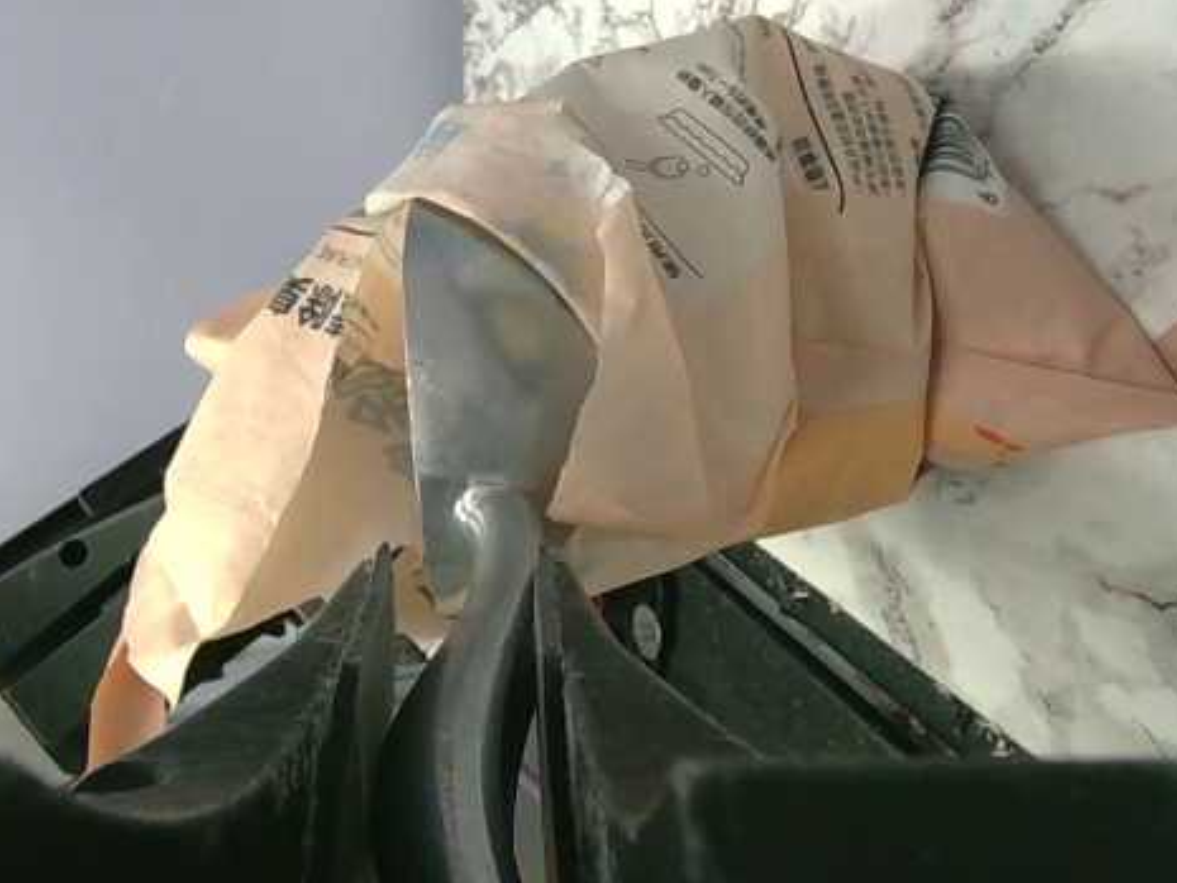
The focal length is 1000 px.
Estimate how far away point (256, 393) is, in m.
0.233
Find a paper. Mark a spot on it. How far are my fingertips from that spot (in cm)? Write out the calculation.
Where the fingertips would meet: at (469, 577), depth ≈ 14.9 cm
Paper: at (816, 289), depth ≈ 22.6 cm
Forward = object depth − fingertip depth = 22.6 − 14.9 = 7.7 cm
Right of the fingertips ≈ 7.6 cm
Down from the fingertips ≈ -5.5 cm
Straight-line distance = √(forward² + right² + down²) = √(7.7² + 7.6² + (-5.5)²) = 12.1 cm
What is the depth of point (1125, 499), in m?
0.246
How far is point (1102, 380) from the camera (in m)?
0.227
